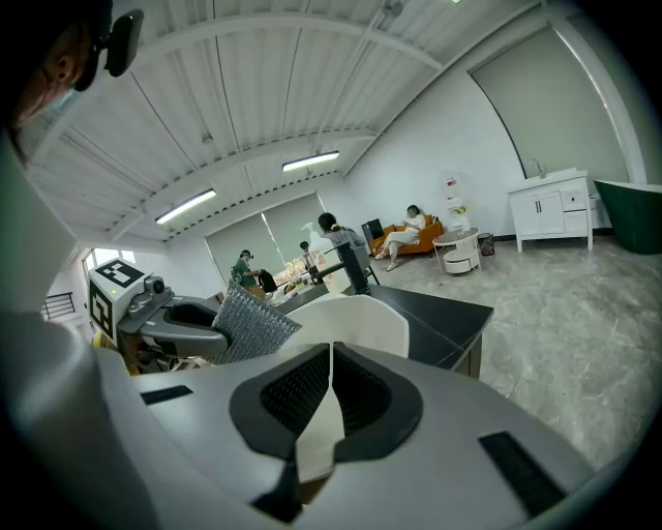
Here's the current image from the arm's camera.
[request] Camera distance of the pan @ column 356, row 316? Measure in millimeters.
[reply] Its depth is about 277 millimeters.
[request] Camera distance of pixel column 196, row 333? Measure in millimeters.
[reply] Its depth is about 126 millimeters.
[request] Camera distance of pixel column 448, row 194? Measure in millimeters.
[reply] Its depth is about 2066 millimeters.
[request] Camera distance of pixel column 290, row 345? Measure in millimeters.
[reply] Its depth is about 307 millimeters.
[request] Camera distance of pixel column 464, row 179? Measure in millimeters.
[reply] Its depth is about 1864 millimeters.
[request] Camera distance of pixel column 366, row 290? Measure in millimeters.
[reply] Its depth is about 532 millimeters.
